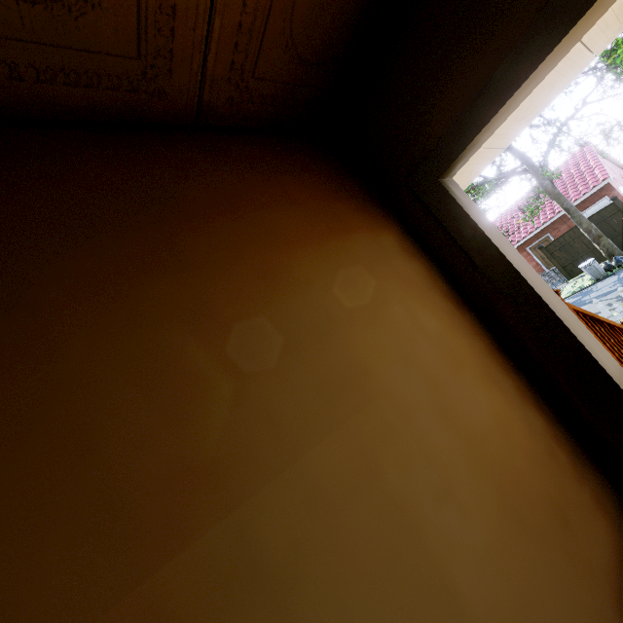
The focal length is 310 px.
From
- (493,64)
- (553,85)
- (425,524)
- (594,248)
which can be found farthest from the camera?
(594,248)

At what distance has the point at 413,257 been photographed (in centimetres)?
157

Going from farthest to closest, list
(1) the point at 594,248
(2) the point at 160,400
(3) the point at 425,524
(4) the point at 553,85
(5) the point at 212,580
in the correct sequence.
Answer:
(1) the point at 594,248 > (4) the point at 553,85 > (3) the point at 425,524 > (2) the point at 160,400 > (5) the point at 212,580

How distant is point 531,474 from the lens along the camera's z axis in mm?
1171

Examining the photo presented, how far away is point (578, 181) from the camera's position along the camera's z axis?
21234 mm

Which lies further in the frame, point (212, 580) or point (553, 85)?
point (553, 85)

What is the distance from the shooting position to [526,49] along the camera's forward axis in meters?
1.15

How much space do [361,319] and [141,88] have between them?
116cm

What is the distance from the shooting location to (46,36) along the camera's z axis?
34.7 inches

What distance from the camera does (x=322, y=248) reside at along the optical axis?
1309 millimetres

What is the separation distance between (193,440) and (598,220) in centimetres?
2260

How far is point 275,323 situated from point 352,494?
54 cm

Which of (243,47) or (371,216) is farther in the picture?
(371,216)

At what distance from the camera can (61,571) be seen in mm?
565

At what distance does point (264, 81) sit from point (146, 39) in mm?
493

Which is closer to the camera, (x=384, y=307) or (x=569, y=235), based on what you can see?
(x=384, y=307)

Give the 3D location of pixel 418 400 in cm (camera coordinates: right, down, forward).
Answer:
(38, 32, 112)

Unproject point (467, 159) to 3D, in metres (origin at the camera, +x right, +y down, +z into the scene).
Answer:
(0.76, -0.75, 1.52)

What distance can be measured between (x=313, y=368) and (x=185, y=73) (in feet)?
3.87

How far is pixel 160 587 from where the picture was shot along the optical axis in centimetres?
61

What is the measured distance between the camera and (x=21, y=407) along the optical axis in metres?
0.65

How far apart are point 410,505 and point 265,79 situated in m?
1.71

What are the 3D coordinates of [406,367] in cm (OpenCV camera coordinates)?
(36, 21, 117)
